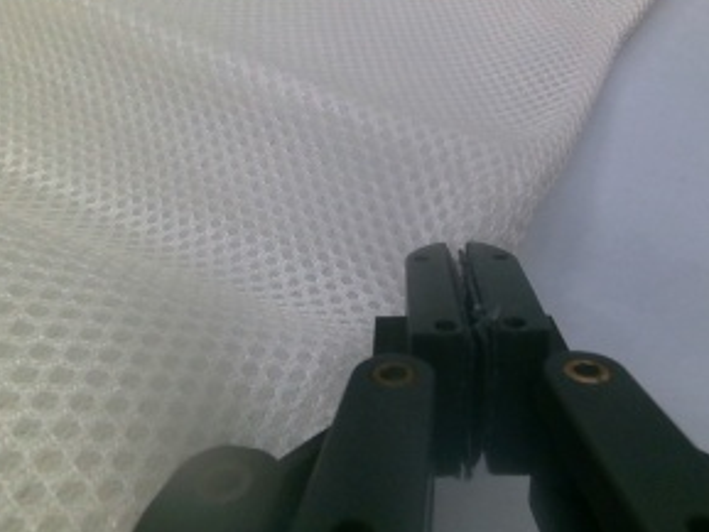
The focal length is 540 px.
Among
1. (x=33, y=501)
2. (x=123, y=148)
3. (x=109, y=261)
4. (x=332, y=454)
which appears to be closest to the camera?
(x=332, y=454)

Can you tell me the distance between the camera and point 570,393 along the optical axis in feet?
0.20

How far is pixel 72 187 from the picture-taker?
0.503 ft

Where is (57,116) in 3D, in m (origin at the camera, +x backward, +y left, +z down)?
(-0.172, 0.090, -0.046)

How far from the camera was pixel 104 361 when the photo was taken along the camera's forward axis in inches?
3.80

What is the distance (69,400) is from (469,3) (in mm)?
194

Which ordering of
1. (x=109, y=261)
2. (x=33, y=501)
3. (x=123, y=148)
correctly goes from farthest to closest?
1. (x=123, y=148)
2. (x=109, y=261)
3. (x=33, y=501)

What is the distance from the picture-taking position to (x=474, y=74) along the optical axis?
184 mm

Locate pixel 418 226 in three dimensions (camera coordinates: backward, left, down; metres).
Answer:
(-0.129, -0.016, -0.010)

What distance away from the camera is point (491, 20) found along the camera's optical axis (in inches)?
7.87

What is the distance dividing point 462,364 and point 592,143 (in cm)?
11.8

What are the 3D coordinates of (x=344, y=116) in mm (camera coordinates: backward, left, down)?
(-153, 2, -43)

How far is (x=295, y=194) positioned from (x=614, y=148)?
101 mm

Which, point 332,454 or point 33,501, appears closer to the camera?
point 332,454

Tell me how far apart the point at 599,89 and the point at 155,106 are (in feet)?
0.48

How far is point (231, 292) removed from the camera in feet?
0.40

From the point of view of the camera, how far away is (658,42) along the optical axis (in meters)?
0.19

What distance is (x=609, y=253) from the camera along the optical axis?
0.14 m

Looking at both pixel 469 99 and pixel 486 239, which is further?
pixel 469 99

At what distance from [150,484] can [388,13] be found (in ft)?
0.60

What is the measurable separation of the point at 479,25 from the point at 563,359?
0.553ft

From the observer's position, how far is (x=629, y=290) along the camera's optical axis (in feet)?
0.44
